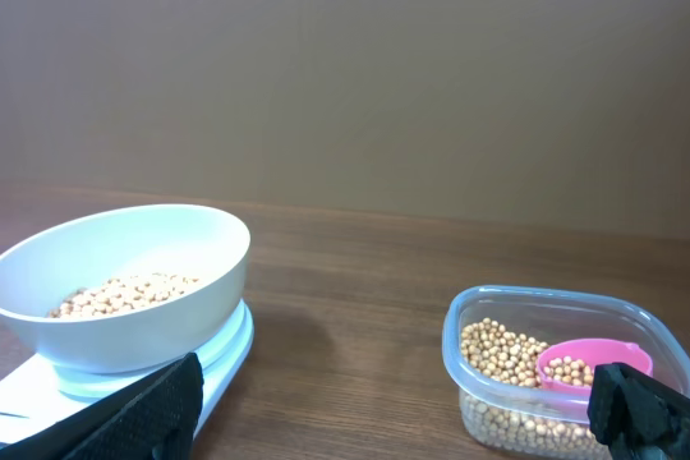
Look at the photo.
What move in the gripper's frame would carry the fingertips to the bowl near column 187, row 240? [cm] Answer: left by 20.0, down by 9.5, forward by 26.6
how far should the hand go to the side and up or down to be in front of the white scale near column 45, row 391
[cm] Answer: left by 24.8, down by 14.9
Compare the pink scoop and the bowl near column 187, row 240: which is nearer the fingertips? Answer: pink scoop
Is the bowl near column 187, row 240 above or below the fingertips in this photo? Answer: above
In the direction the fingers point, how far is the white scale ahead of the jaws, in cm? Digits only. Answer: 13.8
